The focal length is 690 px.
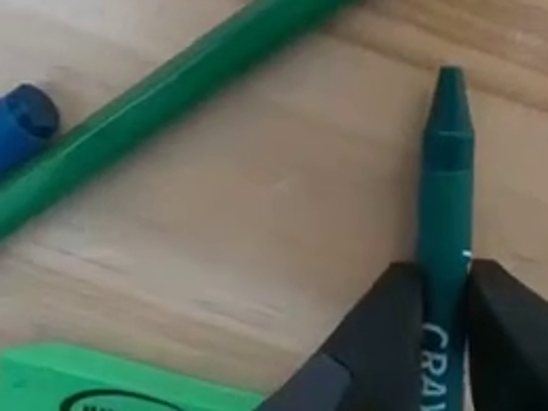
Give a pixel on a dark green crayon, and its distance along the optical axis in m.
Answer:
(445,195), 0.094 m

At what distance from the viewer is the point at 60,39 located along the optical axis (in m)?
0.10

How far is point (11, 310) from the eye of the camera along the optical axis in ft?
0.37

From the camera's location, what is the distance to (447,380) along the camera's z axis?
10.2 centimetres

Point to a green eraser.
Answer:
(108, 407)

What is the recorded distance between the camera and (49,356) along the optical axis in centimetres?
11.1

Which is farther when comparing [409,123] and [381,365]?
[409,123]

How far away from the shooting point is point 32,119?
9.9cm

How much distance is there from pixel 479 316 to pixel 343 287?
0.02 metres

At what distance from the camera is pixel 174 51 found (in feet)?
0.31

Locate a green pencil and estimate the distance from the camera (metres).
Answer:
(163, 100), 0.096 metres

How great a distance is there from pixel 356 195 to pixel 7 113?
0.159 ft

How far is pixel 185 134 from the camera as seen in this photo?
100mm

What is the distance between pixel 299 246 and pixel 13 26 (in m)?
0.05

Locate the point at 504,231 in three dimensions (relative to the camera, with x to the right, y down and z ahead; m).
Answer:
(0.035, 0.004, 0.099)

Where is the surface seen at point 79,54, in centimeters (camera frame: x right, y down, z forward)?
(-2.6, -2.1, 9.7)

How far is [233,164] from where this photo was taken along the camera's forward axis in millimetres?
100

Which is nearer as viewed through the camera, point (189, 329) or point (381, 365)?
point (381, 365)
